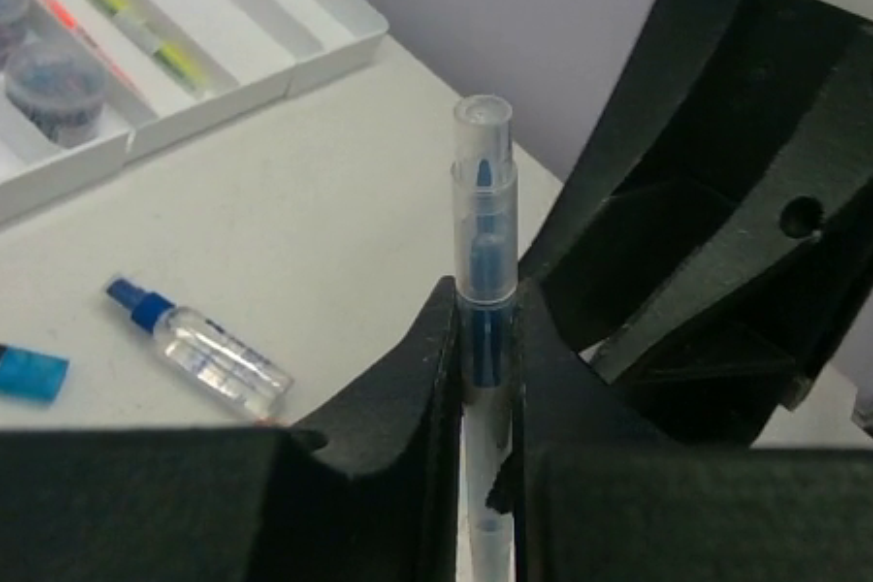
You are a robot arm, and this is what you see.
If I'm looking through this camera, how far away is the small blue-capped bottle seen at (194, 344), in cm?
The distance from the camera to the small blue-capped bottle seen at (194, 344) is 47 cm.
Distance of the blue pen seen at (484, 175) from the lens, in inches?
The distance between the lens and the blue pen seen at (484, 175) is 4 in.
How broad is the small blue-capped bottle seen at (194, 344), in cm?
The span of the small blue-capped bottle seen at (194, 344) from edge to edge is 3 cm.
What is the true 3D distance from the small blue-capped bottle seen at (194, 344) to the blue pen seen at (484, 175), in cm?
The small blue-capped bottle seen at (194, 344) and the blue pen seen at (484, 175) sit about 43 cm from each other.
